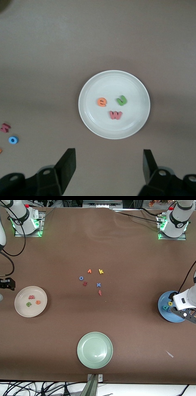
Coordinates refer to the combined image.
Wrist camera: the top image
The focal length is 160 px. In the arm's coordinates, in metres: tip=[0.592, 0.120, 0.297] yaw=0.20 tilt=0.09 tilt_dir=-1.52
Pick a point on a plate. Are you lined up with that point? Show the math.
Plate: at (111, 86)
Where the gripper would land: (117, 98)
Offset right in the picture: about -0.014 m
Offset up in the picture: about 0.035 m
Picture right, in the arm's axes = (cos(yaw), sin(yaw)) = (cos(0.20), sin(0.20)) = (0.980, 0.199)
Picture up, in the arm's axes = (-sin(yaw), cos(yaw)) = (-0.199, 0.980)
Move = offset right * picture right + offset up * picture up = -0.014 * (0.980, 0.199) + 0.035 * (-0.199, 0.980) = (-0.021, 0.032) m
Goal = tip + move = (0.592, 0.120) + (-0.021, 0.032) = (0.571, 0.152) m
Length of the move = sqrt((-0.021)^2 + 0.032^2) = 0.038 m
Lined up (within 0.02 m)? 0.038 >= 0.02, so no
